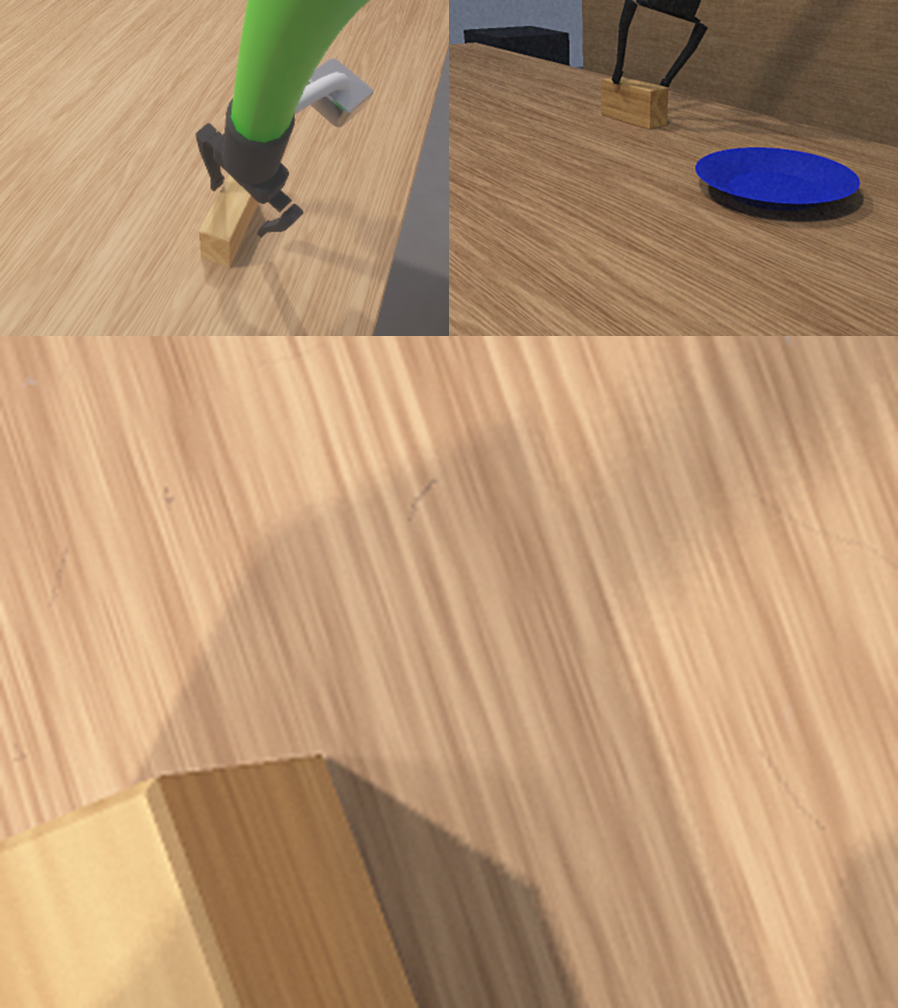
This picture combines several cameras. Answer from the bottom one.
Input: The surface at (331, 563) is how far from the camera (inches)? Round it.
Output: Around 8 inches
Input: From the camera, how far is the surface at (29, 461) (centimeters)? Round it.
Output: Around 21 centimeters
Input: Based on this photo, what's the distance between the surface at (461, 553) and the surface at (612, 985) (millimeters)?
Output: Around 55 millimeters
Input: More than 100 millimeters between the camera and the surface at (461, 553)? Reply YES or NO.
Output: YES
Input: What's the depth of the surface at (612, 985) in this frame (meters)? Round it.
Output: Around 0.19 meters
